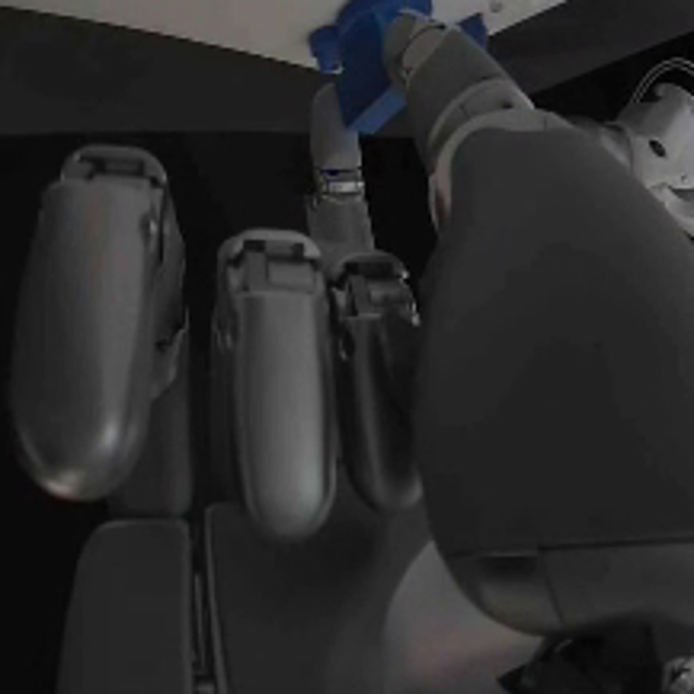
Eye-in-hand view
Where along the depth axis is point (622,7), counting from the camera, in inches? I'd say 12.6 inches.
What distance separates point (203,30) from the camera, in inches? Approximately 7.6 inches.
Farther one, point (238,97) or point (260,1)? point (238,97)
